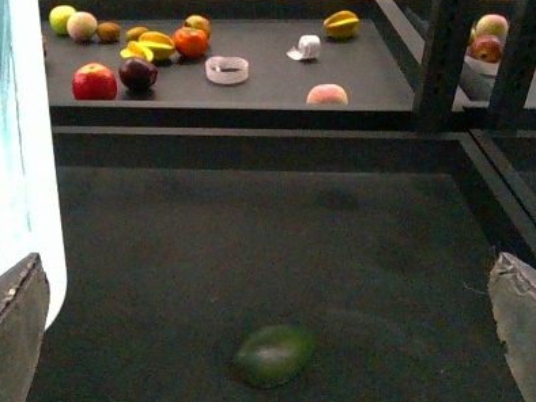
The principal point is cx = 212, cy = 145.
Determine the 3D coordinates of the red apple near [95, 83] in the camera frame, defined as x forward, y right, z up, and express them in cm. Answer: (110.1, -23.7, 12.5)
